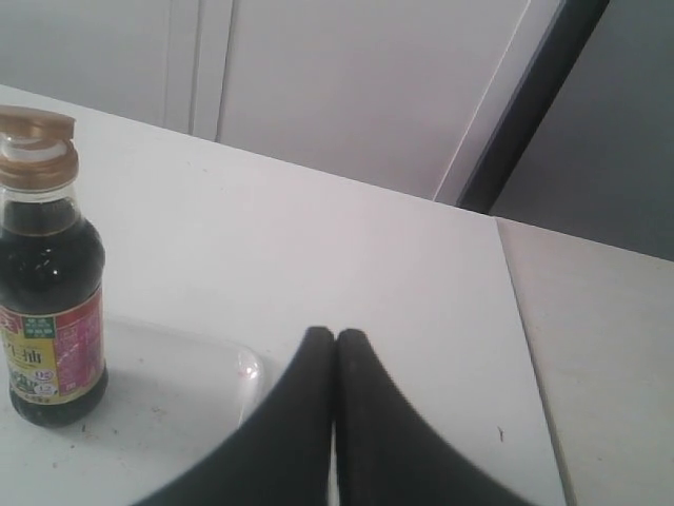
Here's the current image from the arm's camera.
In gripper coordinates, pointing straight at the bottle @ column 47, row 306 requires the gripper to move down.
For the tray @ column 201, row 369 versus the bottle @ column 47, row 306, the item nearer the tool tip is the bottle.
